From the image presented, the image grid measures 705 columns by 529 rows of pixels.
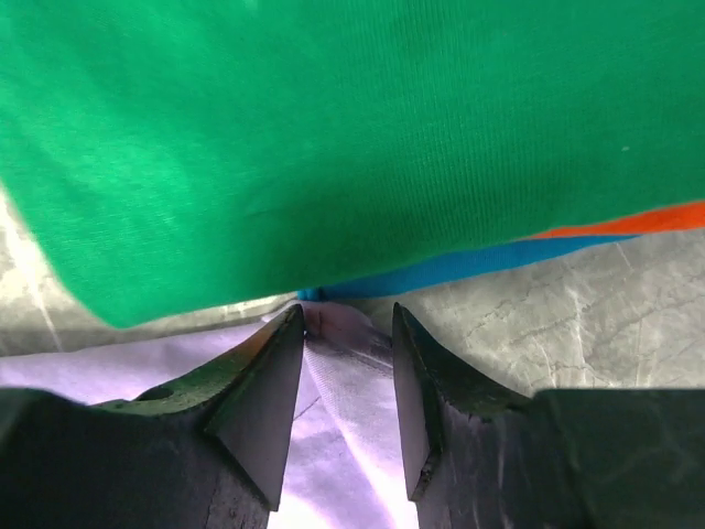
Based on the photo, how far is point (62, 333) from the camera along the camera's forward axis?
0.643 ft

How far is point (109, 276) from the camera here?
0.097 metres

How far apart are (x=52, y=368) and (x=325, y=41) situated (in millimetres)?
186

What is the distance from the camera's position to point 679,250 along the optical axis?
141mm

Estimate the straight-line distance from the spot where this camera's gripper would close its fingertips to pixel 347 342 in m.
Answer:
0.010

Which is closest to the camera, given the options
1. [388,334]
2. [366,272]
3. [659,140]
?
[659,140]

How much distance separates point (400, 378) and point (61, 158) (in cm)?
9.3

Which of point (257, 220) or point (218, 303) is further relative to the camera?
point (218, 303)

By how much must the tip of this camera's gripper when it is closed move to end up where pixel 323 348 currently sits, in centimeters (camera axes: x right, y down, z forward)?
(-0.8, 1.2, 0.4)

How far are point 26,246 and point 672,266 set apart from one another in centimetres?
24.9

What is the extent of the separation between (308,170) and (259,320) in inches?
4.50

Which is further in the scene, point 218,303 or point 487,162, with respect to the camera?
point 218,303

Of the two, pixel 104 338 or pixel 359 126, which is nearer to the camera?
pixel 359 126

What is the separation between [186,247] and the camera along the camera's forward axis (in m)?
0.087

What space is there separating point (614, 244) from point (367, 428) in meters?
0.109

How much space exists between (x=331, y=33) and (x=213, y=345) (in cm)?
14.3

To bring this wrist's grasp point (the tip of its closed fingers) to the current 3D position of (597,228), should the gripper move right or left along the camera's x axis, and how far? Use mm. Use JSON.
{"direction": "right", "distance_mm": 57}

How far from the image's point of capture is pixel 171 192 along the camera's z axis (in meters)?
0.081

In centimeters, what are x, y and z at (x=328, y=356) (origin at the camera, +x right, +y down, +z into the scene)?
(-1.1, 3.3, 15.4)

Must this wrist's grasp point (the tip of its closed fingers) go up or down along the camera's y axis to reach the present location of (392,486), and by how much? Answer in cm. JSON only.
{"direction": "down", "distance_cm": 7.3}

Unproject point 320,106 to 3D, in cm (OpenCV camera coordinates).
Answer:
(-0.7, -2.5, 7.0)

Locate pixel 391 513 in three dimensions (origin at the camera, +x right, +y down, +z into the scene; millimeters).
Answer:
(13, 108, 185)

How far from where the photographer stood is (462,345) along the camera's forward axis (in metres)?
0.166

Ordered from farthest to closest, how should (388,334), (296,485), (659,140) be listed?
(296,485), (388,334), (659,140)

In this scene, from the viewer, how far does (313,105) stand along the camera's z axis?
0.228 ft

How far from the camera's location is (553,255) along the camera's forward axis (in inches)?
5.16

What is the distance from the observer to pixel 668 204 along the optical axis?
76 millimetres
